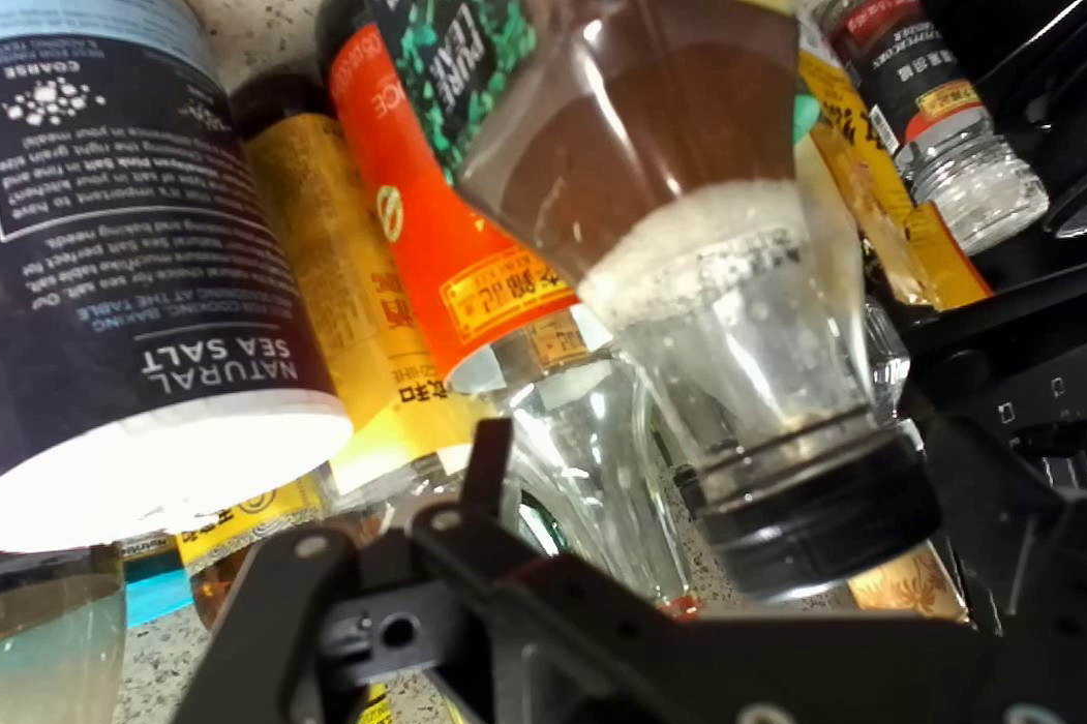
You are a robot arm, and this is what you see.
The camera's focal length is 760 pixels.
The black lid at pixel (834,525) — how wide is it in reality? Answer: 1.7 cm
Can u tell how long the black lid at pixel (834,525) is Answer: 3.8 cm
